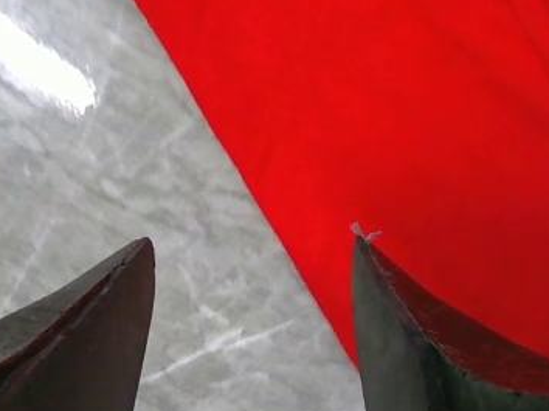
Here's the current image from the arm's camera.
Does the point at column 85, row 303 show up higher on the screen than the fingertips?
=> No.
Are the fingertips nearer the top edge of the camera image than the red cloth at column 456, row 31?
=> No.
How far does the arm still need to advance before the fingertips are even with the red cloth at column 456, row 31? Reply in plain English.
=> Around 10.3 cm to go.
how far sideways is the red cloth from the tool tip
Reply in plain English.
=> 7.2 cm to the right or so.
